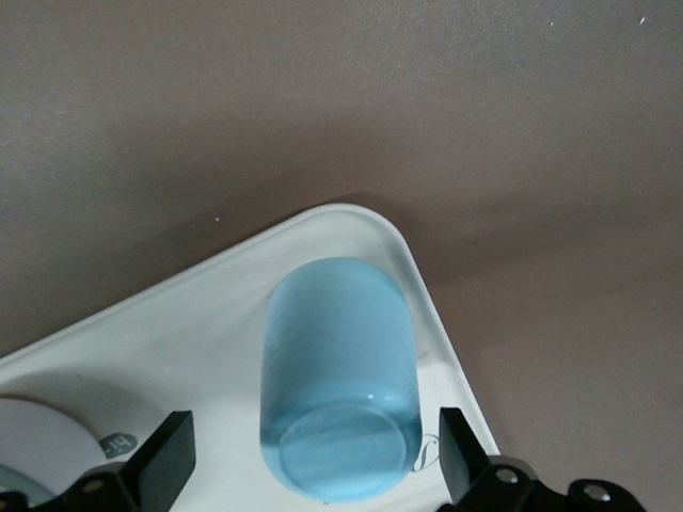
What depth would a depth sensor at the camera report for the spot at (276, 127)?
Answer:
7.0 inches.
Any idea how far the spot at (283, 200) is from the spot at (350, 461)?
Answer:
4.5 inches.
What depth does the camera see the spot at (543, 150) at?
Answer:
7.4 inches.
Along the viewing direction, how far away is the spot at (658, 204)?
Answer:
7.9 inches.
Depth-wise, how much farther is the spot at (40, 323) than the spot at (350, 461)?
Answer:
2.9 inches.
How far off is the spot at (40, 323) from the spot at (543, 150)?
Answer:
10.3 inches.
